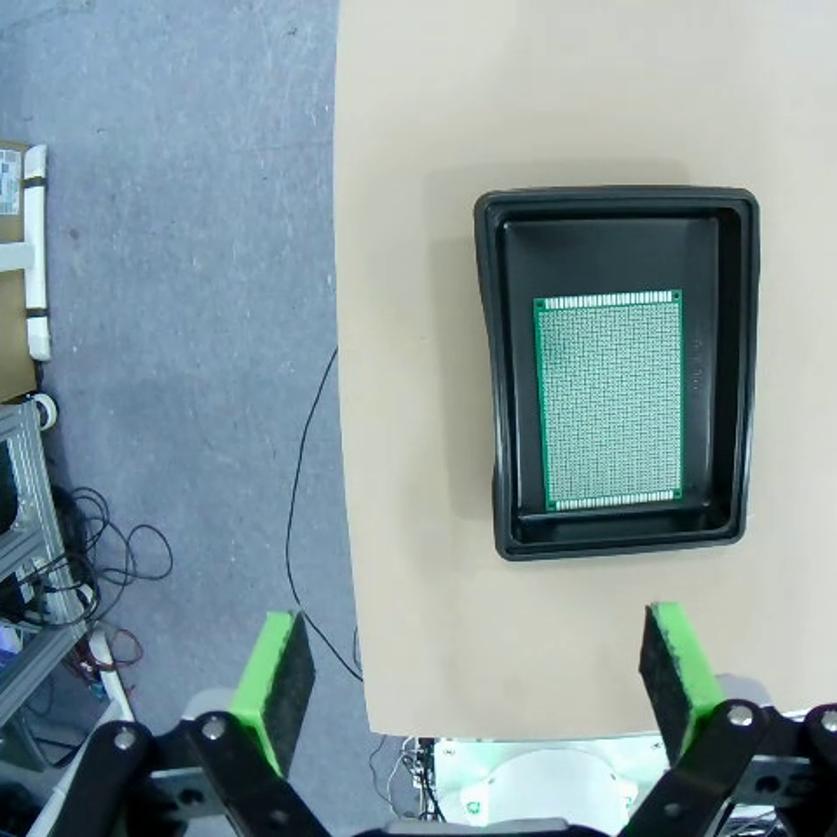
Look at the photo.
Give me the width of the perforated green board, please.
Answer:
around 7.9 centimeters
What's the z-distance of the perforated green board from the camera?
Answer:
around 32.4 centimeters
